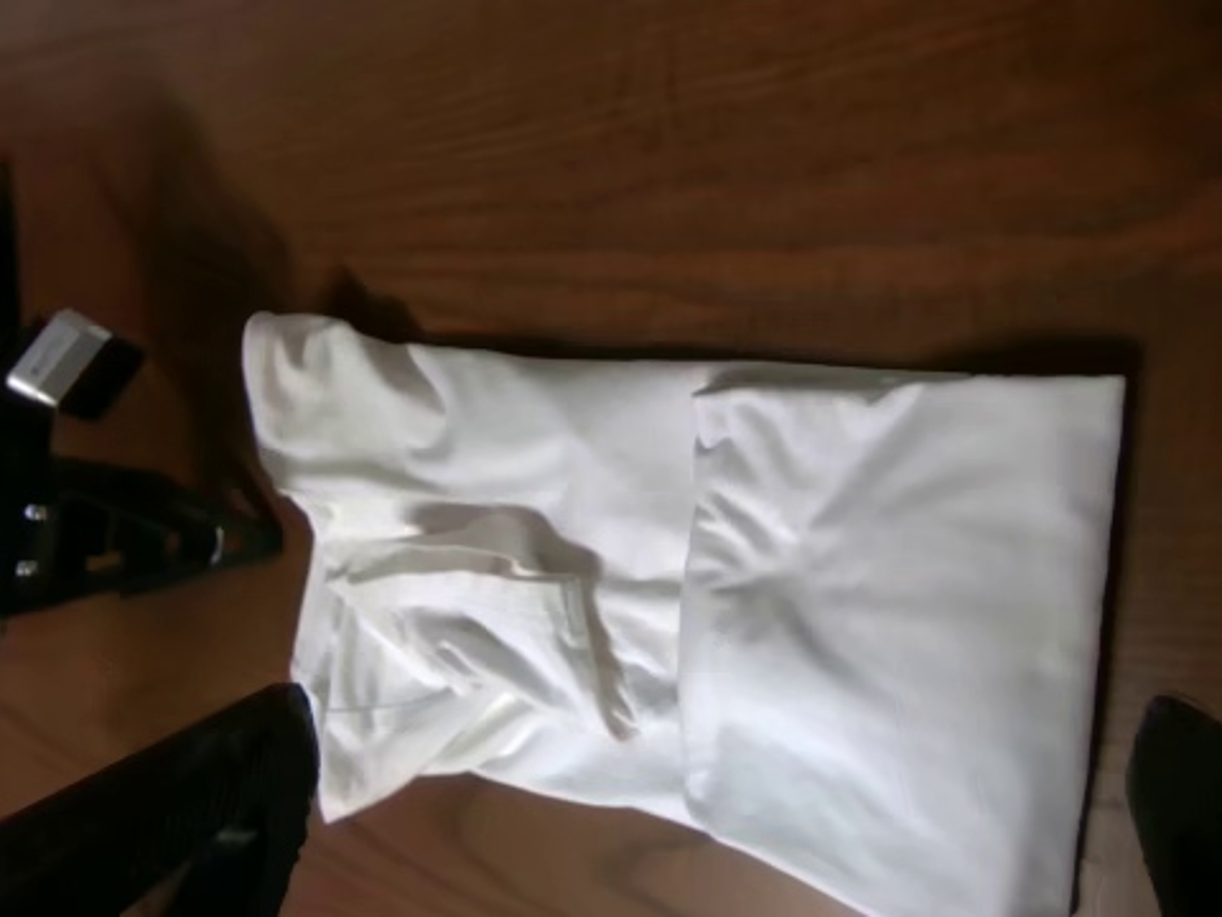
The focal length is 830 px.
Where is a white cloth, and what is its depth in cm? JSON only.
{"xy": [706, 587], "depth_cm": 30.3}
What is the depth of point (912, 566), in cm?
27.0
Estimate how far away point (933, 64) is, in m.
0.266
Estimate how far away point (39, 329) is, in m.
0.355
